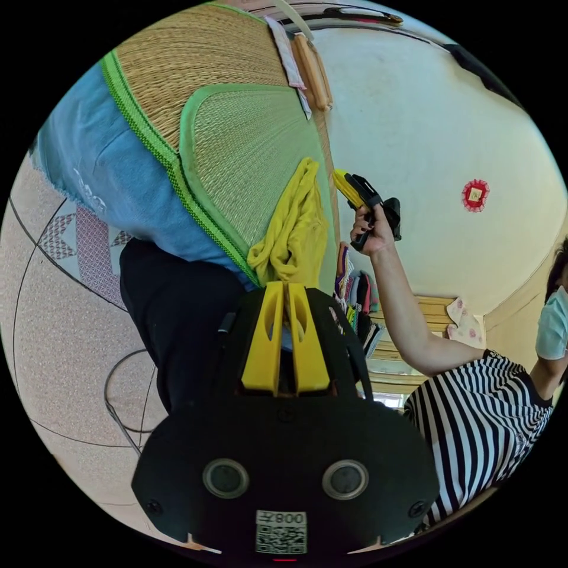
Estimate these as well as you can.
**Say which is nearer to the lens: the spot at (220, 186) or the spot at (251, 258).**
The spot at (220, 186)

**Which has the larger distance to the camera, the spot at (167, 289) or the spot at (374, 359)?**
The spot at (374, 359)

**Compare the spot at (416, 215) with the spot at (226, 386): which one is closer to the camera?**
The spot at (226, 386)

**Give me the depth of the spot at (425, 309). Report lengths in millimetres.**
1831 mm

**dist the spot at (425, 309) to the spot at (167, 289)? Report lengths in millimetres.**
2682 mm

